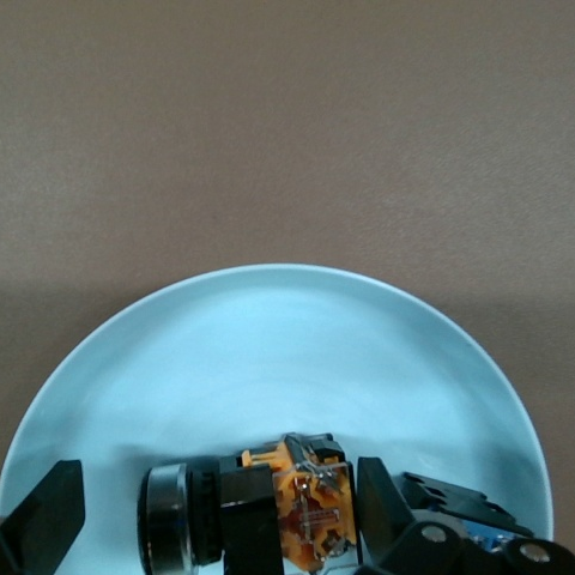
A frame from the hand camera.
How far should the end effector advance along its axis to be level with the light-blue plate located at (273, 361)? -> ~0.6 centimetres
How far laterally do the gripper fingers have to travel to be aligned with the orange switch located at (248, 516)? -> right: 0.9 centimetres
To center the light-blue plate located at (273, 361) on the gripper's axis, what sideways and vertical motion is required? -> right: 1.8 centimetres / up: 3.7 centimetres
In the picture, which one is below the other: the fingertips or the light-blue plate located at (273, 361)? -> the fingertips
